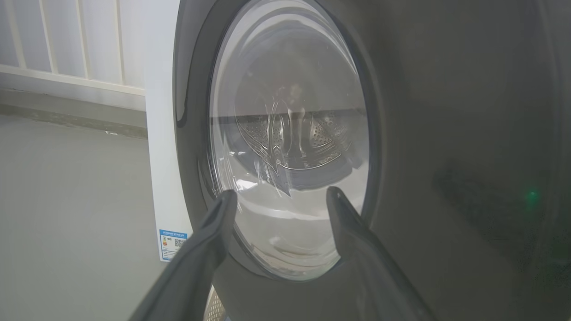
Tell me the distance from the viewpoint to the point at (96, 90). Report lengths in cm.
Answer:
120.0 cm.
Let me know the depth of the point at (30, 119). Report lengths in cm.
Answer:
113.6 cm.
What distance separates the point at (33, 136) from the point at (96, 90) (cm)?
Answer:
36.0 cm.
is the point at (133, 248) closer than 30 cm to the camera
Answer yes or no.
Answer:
No.
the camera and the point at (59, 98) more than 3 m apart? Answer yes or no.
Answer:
No.
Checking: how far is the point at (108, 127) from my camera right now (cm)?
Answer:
120.4 cm.
